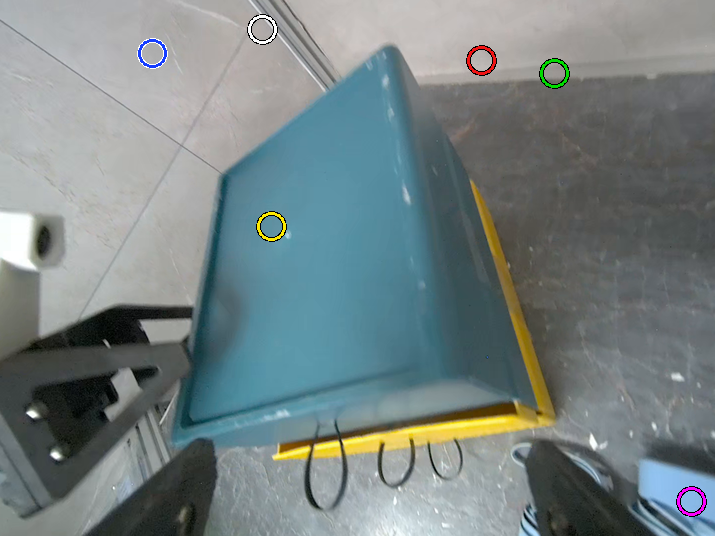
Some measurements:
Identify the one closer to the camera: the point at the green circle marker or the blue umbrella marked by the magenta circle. The blue umbrella marked by the magenta circle
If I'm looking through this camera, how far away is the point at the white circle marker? 0.622m
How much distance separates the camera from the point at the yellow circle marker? 0.231m
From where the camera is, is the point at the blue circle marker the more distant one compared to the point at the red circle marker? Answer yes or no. Yes
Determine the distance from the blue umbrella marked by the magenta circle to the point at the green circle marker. 0.409m
